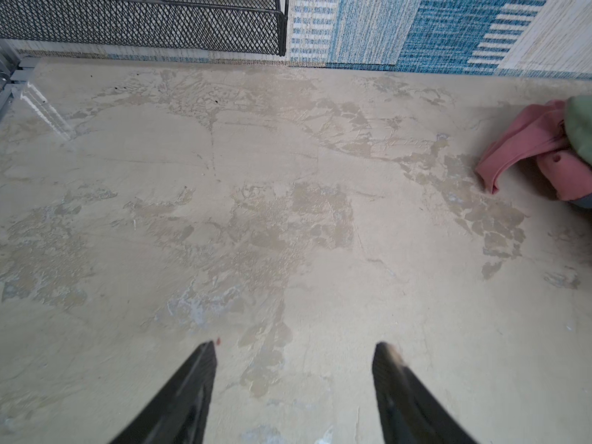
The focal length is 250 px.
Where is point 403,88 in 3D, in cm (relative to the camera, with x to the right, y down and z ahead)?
(17.9, -20.9, 41.1)

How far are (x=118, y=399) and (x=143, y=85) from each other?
363 mm

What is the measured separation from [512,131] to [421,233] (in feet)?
0.65

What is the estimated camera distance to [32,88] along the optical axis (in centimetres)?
33.4

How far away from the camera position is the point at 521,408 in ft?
0.75

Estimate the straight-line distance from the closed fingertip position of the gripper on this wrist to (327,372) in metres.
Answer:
0.15

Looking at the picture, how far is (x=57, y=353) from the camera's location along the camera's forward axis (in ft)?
0.69

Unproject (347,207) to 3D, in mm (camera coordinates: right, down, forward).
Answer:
(61, -18, 301)

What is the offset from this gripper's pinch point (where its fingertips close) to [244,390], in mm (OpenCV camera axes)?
(-42, 84, 118)

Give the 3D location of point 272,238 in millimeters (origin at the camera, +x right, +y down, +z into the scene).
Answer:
(-26, 16, 275)

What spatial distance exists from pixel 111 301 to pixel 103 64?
34.2 cm

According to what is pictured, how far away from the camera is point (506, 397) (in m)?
0.23

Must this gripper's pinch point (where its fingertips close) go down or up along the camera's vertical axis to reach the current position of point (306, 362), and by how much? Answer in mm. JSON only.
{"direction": "down", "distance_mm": 69}

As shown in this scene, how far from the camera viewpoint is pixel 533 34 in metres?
0.43

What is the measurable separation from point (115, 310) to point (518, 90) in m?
0.67

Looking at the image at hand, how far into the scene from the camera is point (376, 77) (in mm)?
417

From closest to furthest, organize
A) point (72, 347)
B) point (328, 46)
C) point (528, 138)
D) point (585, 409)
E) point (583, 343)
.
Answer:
point (72, 347), point (585, 409), point (583, 343), point (528, 138), point (328, 46)

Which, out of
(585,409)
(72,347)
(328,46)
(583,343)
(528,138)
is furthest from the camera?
(328,46)

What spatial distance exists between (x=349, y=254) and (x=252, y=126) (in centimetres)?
20.7

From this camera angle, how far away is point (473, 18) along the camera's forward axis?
402 millimetres

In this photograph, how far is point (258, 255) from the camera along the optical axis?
26.4cm

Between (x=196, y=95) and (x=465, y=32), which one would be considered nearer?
(x=196, y=95)

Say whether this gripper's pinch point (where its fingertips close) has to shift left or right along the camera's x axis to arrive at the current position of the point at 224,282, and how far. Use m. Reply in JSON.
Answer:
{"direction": "left", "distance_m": 0.070}

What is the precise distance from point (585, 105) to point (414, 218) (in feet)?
0.73

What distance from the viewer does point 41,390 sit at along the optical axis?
0.20 m

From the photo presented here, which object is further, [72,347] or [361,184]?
[361,184]

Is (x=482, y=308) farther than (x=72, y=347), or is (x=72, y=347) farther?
(x=482, y=308)
